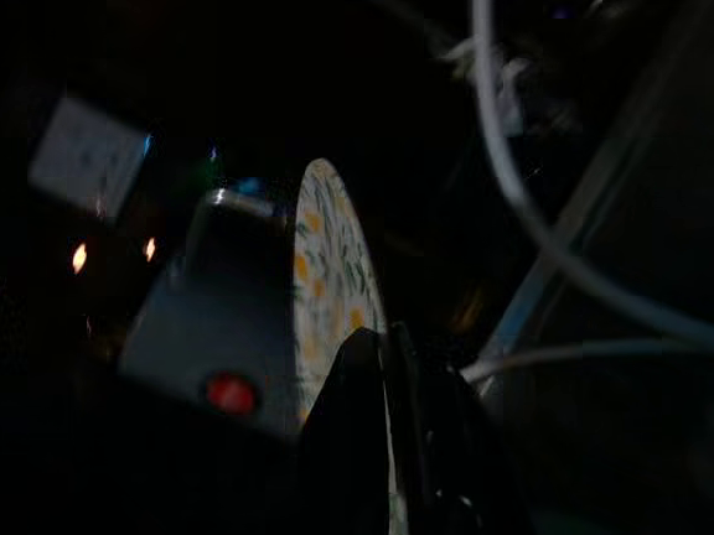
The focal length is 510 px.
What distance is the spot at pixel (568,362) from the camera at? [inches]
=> 15.1 in
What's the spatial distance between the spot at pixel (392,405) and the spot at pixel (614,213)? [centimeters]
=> 38.2 cm
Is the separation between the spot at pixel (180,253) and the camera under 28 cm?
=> nope
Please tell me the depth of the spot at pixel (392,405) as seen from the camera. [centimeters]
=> 8.7 cm
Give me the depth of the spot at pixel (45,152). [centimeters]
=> 44.3 cm
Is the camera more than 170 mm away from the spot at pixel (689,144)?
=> yep
